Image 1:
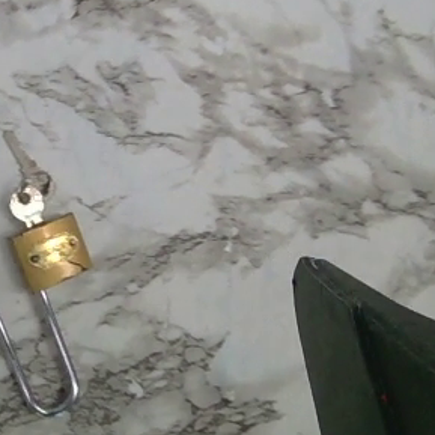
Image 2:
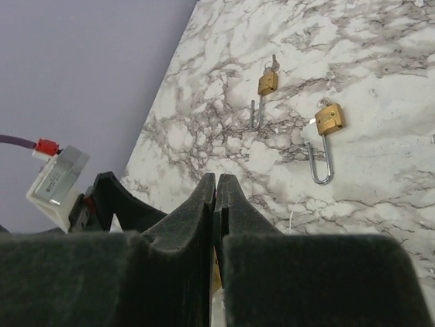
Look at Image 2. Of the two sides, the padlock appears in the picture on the right.
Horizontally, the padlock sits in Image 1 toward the left.
